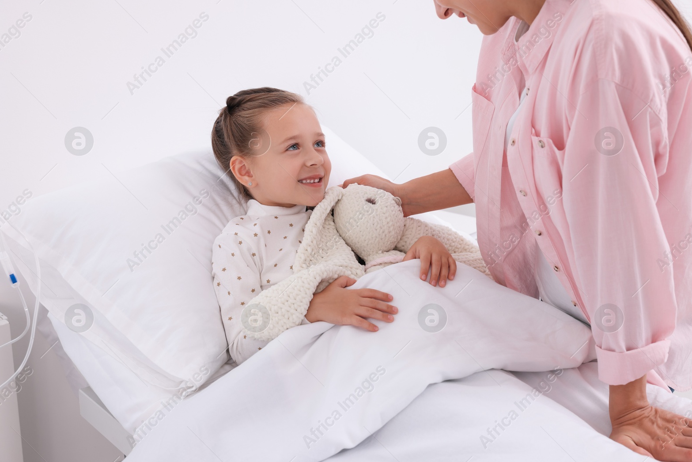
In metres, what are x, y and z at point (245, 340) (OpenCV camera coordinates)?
(-0.20, 0.21, 1.02)

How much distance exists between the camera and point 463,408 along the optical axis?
789 millimetres

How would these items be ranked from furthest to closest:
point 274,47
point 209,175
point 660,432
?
point 274,47 → point 209,175 → point 660,432

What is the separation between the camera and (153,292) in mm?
1050

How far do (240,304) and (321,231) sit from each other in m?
0.27

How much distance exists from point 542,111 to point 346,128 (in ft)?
4.30

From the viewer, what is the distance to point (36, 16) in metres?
1.30

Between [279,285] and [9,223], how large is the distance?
60 cm

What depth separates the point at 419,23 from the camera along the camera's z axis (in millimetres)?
2167

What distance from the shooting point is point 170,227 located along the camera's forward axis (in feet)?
3.78

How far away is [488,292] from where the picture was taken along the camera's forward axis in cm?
102

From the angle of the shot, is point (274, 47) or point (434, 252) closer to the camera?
point (434, 252)

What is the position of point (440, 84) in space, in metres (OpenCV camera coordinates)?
(0.41, -0.64, 2.30)

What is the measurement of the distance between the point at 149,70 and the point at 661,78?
129 centimetres

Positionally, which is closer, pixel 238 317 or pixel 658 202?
pixel 658 202

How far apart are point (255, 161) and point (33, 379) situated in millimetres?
841

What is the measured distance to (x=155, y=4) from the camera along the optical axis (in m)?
1.49

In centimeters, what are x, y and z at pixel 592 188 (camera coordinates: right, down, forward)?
(36, -6, 76)

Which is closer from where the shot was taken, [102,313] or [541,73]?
[541,73]

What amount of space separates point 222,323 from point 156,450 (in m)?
0.29

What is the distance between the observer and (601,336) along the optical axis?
32.1 inches

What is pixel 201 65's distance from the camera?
1615 mm

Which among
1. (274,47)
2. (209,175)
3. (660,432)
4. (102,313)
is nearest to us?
(660,432)
